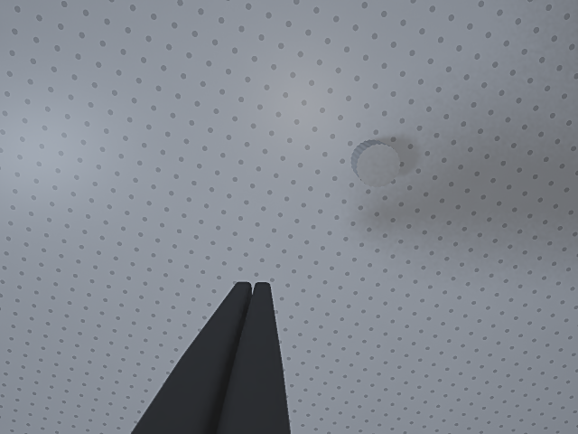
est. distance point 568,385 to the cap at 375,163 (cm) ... 17.8
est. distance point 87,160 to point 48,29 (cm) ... 5.3
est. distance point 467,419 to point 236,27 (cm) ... 24.1
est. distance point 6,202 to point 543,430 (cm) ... 31.7
